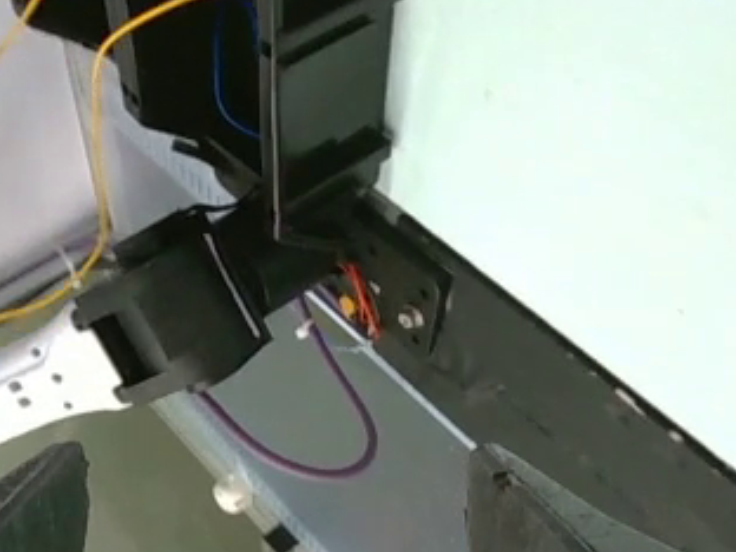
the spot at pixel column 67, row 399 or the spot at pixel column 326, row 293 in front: the spot at pixel column 67, row 399
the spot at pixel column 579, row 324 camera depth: 42.9 centimeters
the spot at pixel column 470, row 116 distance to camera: 41.6 centimeters
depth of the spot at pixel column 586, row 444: 46.3 centimeters
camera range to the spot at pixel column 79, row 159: 81.3 centimeters
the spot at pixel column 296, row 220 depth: 43.9 centimeters
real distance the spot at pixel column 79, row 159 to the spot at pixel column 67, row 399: 37.8 centimeters
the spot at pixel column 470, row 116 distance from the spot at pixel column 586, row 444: 17.2 centimeters
